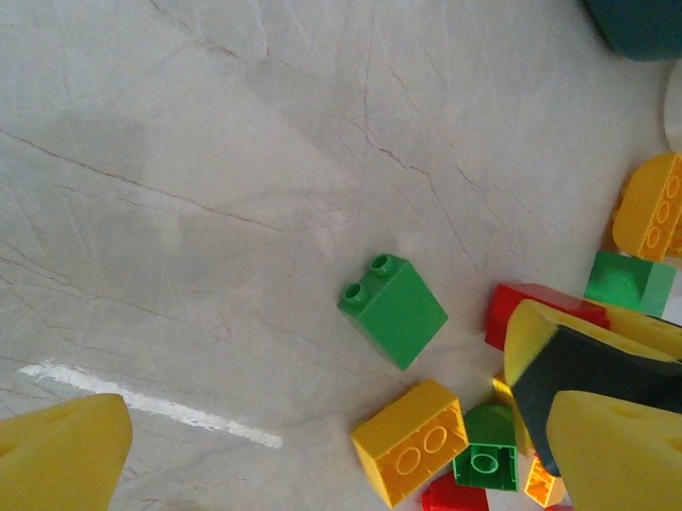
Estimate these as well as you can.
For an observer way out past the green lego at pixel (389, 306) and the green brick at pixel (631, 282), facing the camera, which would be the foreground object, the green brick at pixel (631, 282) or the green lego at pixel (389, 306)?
The green brick
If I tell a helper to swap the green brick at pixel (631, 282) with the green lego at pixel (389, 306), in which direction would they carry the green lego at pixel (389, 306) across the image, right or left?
Right
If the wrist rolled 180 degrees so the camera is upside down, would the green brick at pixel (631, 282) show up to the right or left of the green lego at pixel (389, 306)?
Left
